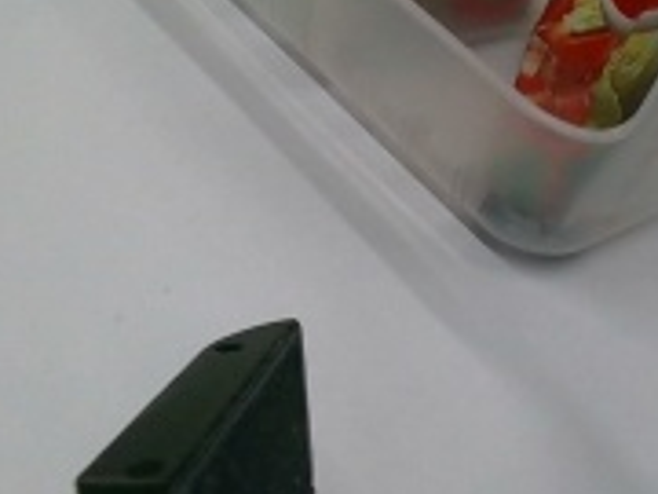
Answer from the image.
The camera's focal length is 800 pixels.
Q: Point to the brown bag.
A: I don't see any brown bag in this image.
Q: Range to the spot at (440, 177)? Tell me briefly.
A: Its depth is about 23.1 centimetres.
Q: How far from the camera would you say the bin at (466, 93) is? Tell me briefly.
A: 20.7 centimetres or so.
Q: From where the camera stands, is the spot at (356, 228) or the spot at (122, 349) closer? Tell me briefly.
A: The closer one is the spot at (122, 349).
